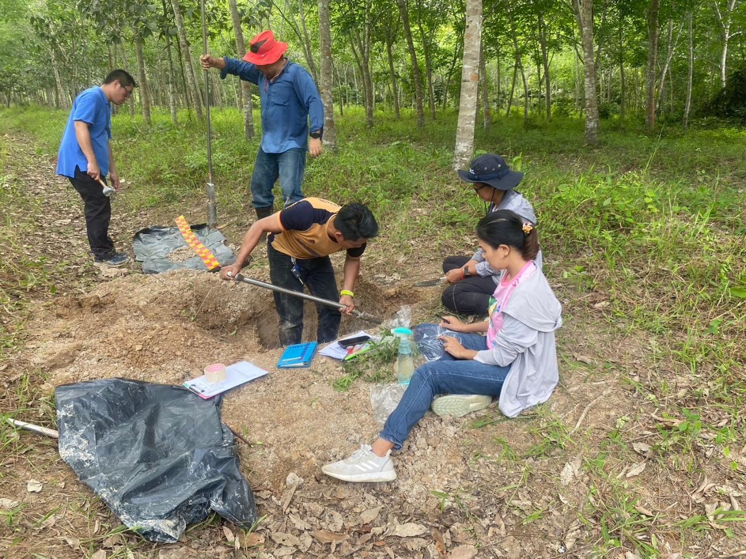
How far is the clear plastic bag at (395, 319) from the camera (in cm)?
381.8
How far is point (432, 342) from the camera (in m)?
3.211
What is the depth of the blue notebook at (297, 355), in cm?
332.8
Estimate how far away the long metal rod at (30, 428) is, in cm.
244.1
